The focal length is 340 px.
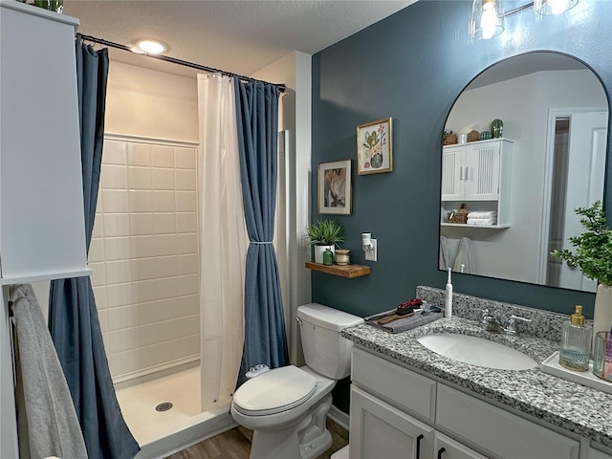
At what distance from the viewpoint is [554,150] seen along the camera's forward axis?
4.20 feet

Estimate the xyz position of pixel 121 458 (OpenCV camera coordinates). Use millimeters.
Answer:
(-921, 1146, 1716)

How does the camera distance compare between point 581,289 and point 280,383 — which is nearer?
point 581,289

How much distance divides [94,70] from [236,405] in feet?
5.52

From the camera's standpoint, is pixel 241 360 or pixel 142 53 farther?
pixel 241 360

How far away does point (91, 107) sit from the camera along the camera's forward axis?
60.5 inches

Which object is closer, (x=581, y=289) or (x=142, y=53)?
(x=581, y=289)

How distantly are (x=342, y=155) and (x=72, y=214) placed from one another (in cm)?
156

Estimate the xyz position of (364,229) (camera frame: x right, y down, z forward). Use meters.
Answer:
(0.35, 0.00, 2.02)

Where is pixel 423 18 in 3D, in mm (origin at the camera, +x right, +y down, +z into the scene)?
(570, -1026, 1669)

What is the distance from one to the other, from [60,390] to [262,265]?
1227 mm

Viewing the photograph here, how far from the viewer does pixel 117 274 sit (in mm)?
2533

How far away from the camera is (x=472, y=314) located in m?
1.50

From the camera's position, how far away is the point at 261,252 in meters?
2.11

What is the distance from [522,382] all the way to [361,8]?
1.78 m

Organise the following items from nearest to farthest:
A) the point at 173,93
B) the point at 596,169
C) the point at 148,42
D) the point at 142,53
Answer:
the point at 596,169 → the point at 142,53 → the point at 148,42 → the point at 173,93

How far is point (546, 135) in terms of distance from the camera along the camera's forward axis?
1298 millimetres

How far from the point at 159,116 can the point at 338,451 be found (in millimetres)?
2560

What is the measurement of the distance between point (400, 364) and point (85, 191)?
60.6 inches

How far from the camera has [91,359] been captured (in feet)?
5.21

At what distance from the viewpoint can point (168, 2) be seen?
1676 millimetres

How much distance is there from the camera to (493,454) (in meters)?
1.00

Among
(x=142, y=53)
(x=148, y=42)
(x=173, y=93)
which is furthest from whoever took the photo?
(x=173, y=93)
